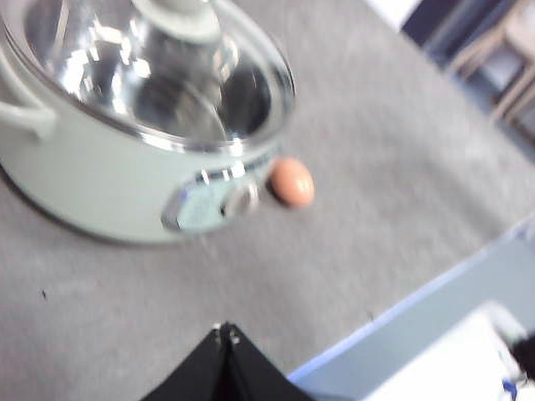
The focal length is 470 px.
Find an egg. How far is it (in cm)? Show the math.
Location: (292, 183)
Edge pixels: (292, 158), (292, 206)
Size in pixels = 206 − 158 = 48 px
True size ≈ 5.3 cm
Depth = focal length × true size ÷ size in pixels = 470 × 5.3 ÷ 48 = 51.9 cm
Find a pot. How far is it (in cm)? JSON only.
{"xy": [126, 138], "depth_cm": 30.2}
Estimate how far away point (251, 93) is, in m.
0.44
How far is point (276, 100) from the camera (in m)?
0.41
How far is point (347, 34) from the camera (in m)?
0.88
